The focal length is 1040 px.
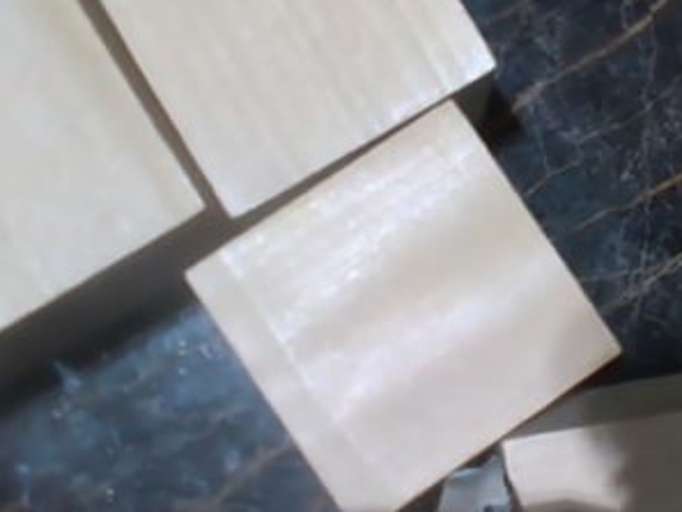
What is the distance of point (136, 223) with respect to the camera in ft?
0.649

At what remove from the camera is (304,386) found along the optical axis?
0.195 metres

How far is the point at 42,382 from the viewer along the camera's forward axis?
0.257 metres

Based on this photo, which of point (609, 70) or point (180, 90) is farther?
point (609, 70)

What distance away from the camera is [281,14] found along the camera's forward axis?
199 millimetres

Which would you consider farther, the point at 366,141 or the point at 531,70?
the point at 531,70

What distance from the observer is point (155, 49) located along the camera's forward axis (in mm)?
201

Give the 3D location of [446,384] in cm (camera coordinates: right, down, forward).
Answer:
(1.9, 2.4, 19.2)

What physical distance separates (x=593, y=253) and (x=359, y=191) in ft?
0.256

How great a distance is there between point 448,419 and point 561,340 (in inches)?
1.00

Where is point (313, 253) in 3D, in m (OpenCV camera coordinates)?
(-0.005, 0.000, 0.196)

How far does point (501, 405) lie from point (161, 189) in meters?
0.074

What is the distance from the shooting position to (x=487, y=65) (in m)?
0.195

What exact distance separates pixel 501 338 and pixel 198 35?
0.080m

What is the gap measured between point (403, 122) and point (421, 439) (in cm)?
5.9

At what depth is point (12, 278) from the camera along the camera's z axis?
0.653 ft

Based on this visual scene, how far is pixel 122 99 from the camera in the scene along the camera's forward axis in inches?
7.85

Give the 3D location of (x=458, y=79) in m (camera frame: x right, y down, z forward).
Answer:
(0.022, -0.034, 0.196)

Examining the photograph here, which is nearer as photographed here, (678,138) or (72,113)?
(72,113)

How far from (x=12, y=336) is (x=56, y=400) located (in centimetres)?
5.5

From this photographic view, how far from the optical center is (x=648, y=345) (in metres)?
0.245
